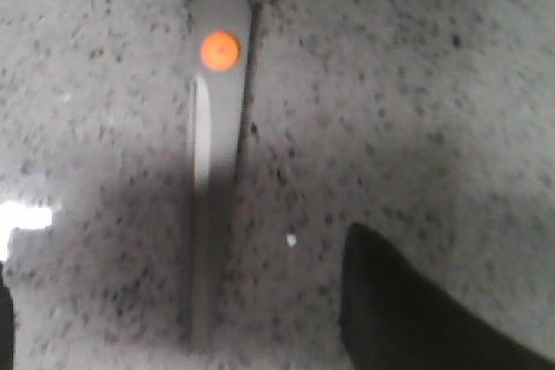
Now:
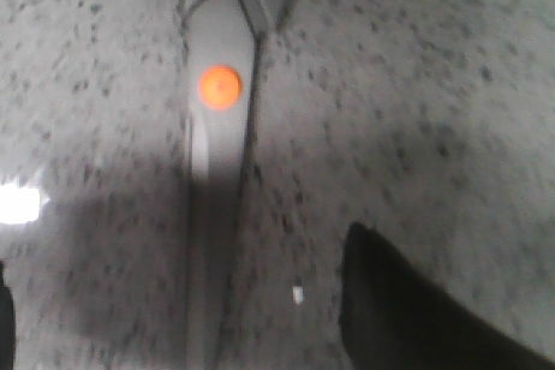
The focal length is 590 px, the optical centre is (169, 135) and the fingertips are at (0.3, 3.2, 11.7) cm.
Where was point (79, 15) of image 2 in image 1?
out of view
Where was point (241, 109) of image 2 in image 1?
[239, 69]
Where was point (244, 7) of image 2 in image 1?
out of view
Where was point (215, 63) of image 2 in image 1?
[216, 29]
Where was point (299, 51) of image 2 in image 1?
[291, 20]
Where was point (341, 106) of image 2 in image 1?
[329, 69]
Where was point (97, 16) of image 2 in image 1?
out of view
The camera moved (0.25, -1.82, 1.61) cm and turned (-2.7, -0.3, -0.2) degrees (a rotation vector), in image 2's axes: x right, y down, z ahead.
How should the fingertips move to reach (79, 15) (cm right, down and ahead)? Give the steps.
Match in image 1: out of view, so can't triangulate
Depth ≈ 14.3 cm
Right of the camera = (x - centre x) · depth / focal length = (79 - 169) · 14.3 / 590 = -2.2 cm
Down from the camera = (y - centre y) · depth / focal length = (15 - 135) · 14.3 / 590 = -2.9 cm
From the fingertips = (right, down, depth) - fingertips = (-2.2, -2.9, 14.3) - (0.3, 3.2, 11.7) = (-2.5, -6.1, 2.6) cm
Would the fingertips close on that exact spot? no
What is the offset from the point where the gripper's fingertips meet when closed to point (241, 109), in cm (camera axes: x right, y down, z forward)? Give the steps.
Match in image 1: (239, 69)
Lens distortion: small
Without the rotation = (239, 69) rotated by (2.7, 0.3, 0.2) degrees = (243, 41)
Parallax in y = 41 - 109 = -68 px
Pixels from centre = 41 - 135 = -94 px
Depth = (focal length · move down - pixels from centre · move ahead) / parallax = (590 · (-1.82) - (-94) · 1.61) / (-68) = (-1073.8 - (-151.34)) / (-68) = -922.46 / (-68) = 13.6 cm
Right of the camera = (x - centre x) · depth / focal length = (241 - 169) · 13.6 / 590 = 1.7 cm
Down from the camera = (y - centre y) · depth / focal length = (109 - 135) · 13.6 / 590 = -0.6 cm
From the fingertips = (right, down, depth) - fingertips = (1.7, -0.6, 13.6) - (0.3, 3.2, 11.7) = (1.4, -3.8, 1.9) cm
Would the fingertips close on that exact spot? no
